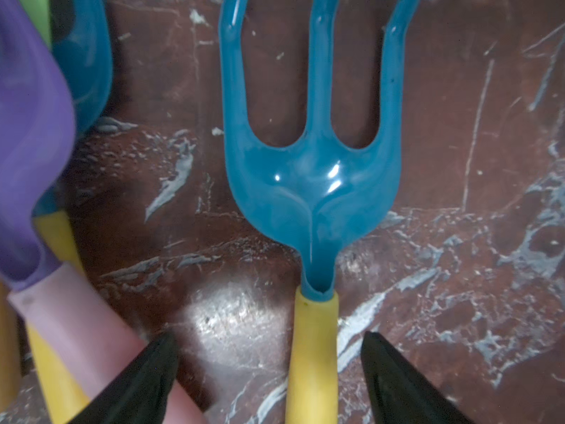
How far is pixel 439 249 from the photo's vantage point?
121mm

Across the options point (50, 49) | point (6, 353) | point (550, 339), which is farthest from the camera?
point (550, 339)

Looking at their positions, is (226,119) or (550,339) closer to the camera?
(226,119)

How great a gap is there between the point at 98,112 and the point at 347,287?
12.6 centimetres

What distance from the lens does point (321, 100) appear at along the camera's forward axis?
0.296ft

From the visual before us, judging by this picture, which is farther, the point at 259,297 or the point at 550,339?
the point at 550,339

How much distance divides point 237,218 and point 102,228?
59 mm

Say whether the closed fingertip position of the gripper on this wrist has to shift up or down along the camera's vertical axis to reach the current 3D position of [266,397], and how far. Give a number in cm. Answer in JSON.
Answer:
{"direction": "down", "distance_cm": 4.2}

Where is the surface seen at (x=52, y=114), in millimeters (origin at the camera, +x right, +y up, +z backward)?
(-72, 29, -70)

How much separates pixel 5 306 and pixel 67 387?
0.040 m

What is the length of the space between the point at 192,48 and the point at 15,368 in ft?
0.489

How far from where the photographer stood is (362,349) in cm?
10.0

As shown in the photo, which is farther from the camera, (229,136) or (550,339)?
(550,339)

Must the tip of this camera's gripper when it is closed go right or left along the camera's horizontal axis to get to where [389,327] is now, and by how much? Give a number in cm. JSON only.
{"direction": "right", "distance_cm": 6.0}

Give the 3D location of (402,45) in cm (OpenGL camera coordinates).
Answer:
(4.7, 6.2, -9.7)

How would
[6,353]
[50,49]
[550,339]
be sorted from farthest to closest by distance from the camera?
[550,339], [6,353], [50,49]

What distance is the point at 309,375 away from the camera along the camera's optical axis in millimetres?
98

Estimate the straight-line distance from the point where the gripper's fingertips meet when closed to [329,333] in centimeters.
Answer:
2.5

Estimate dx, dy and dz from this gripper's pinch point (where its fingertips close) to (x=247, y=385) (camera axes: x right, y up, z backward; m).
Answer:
(-0.013, -0.034, -0.028)

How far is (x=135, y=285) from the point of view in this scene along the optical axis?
0.107 m

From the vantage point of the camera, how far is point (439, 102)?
0.351ft

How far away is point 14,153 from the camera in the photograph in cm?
6.5

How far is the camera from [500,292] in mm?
130

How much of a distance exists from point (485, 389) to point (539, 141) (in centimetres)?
12.4

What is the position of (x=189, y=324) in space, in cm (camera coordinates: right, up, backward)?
(-4.5, -5.1, -11.3)

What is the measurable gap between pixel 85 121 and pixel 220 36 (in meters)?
0.058

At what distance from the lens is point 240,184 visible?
0.277 ft
